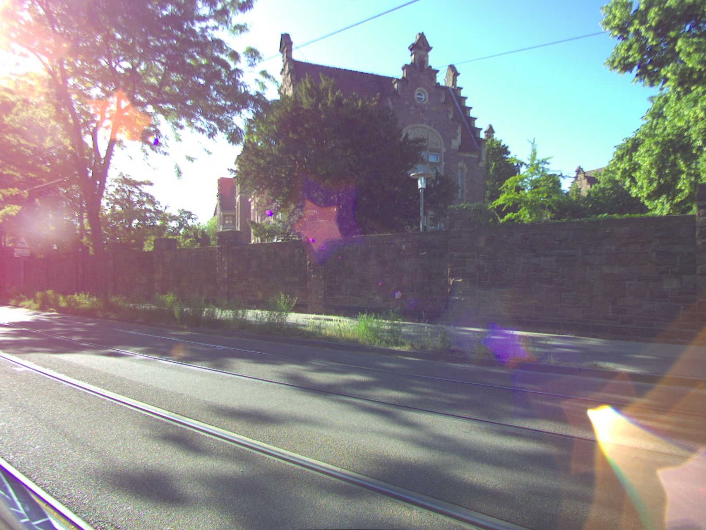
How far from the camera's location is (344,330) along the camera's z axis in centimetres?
918

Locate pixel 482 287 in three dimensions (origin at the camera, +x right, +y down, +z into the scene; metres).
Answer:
(3.01, 0.50, 10.25)

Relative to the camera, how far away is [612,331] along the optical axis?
334 inches

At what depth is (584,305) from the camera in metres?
8.85

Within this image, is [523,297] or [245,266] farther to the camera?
[245,266]

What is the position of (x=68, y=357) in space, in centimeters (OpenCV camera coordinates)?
(-524, 165, 814)

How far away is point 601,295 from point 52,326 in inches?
568

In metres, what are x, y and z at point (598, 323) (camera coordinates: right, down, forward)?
(4.83, 1.12, 8.67)

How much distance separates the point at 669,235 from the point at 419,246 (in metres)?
5.19

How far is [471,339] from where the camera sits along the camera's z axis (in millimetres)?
8718

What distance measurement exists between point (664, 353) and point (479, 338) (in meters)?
2.98

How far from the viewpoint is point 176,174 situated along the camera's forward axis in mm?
19904

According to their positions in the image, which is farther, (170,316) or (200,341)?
(170,316)

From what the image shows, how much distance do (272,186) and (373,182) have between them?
461 centimetres

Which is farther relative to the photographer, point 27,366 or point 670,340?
point 670,340

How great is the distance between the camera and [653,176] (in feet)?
47.9

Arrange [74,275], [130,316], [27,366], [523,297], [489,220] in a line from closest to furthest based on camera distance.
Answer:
[27,366], [523,297], [489,220], [130,316], [74,275]

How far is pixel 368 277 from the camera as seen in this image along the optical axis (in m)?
12.3

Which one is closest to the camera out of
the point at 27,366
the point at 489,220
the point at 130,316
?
the point at 27,366

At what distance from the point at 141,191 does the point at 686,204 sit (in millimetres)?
45353

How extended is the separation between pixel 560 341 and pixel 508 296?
172 cm

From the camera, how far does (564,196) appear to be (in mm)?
42544

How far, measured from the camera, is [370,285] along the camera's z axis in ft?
40.0
